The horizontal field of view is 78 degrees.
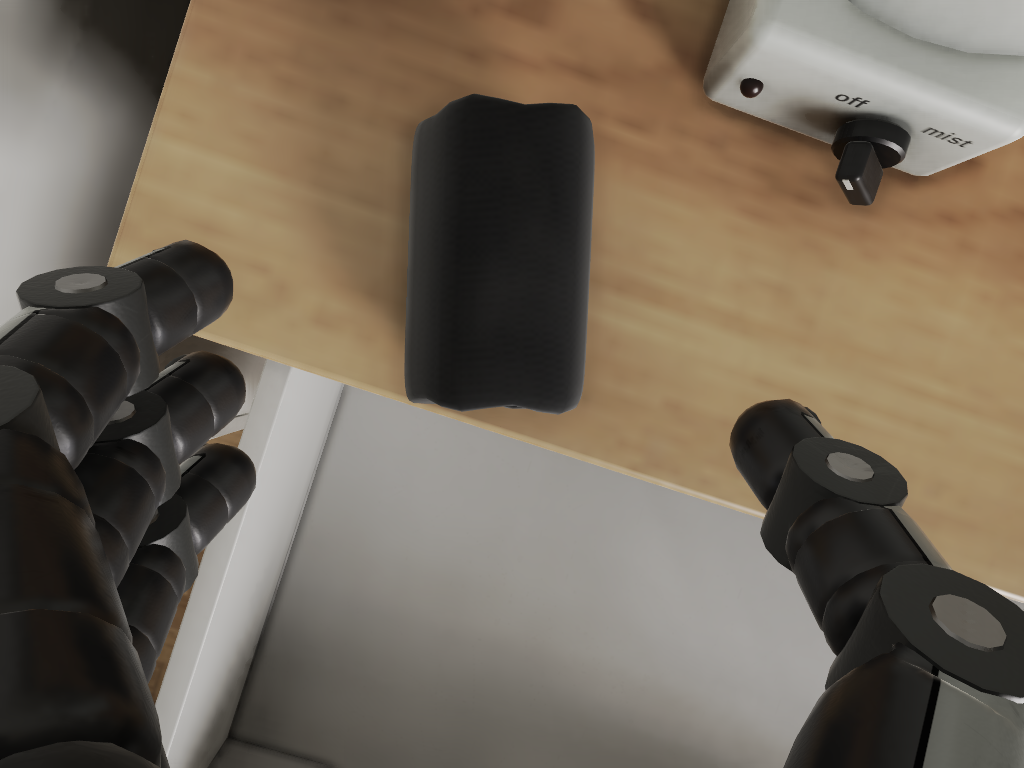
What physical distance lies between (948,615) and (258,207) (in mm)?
219

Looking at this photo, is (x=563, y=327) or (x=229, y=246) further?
(x=229, y=246)

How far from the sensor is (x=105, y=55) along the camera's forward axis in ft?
0.991

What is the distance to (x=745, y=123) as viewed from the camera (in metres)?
0.229

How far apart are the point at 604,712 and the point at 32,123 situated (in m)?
0.450

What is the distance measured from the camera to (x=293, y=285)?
0.729 feet

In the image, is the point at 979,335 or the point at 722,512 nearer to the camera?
the point at 979,335

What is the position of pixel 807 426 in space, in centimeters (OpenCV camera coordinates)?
(5.8, 0.8, 12.5)

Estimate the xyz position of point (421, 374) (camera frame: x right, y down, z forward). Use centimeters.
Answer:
(-2.6, -0.3, 18.6)

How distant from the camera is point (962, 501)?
0.789 ft

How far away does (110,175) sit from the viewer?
1.095 feet

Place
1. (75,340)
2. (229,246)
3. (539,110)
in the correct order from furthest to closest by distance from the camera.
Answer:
(229,246) > (539,110) > (75,340)

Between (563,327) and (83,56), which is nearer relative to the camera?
(563,327)

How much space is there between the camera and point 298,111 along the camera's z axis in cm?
22.0

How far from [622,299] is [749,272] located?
48 mm

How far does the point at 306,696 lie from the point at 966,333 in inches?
16.22

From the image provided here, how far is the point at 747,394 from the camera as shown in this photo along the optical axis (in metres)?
0.234

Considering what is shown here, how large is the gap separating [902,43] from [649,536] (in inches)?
12.22

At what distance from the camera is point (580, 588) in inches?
16.47

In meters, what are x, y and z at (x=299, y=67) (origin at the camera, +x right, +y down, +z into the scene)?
(-0.073, -0.109, 0.219)

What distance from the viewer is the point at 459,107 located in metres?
0.174

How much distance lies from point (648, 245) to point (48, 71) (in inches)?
10.41

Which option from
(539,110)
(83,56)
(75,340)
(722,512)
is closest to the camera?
(75,340)
